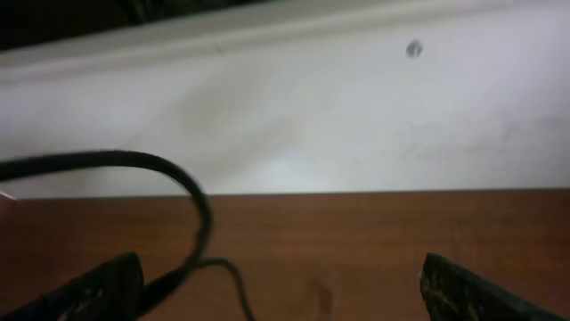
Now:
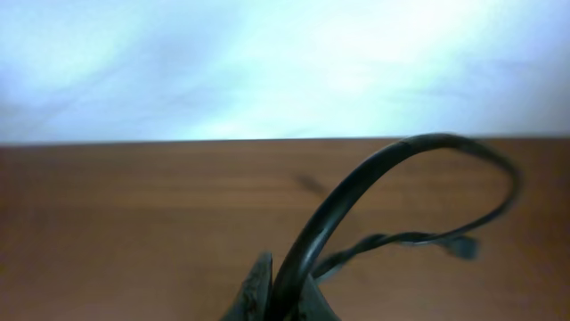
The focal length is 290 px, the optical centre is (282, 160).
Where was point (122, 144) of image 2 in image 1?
[181, 195]
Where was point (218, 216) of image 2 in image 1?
[268, 267]
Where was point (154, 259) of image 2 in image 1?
[207, 309]
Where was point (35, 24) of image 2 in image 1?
[131, 101]
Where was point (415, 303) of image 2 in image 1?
out of view
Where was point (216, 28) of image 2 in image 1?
[276, 100]
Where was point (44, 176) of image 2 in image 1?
[113, 223]
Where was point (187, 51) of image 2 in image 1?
[249, 118]
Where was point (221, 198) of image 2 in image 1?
[270, 250]
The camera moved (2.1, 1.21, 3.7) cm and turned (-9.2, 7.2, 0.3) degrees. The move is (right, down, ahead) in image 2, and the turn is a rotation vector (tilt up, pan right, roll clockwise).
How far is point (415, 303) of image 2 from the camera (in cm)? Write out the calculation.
In image 1: out of view, so can't triangulate
Estimated depth ≈ 44.1 cm
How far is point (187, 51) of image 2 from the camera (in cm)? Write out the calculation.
In image 1: (249, 118)
Lens distortion: small
Without the rotation = (249, 118) rotated by (9.2, -7.2, -0.3) degrees = (209, 68)
Disparity in x = 209 - 187 = 22 px
Pixels from centre = 209 - 282 = -73 px
Depth = (focal length × move right - pixels from centre × move ahead) / disparity = (290 × 2.1 - (-73) × 3.7) / 22 = (609 - (-270.1)) / 22 = 879.1 / 22 = 40.0 cm
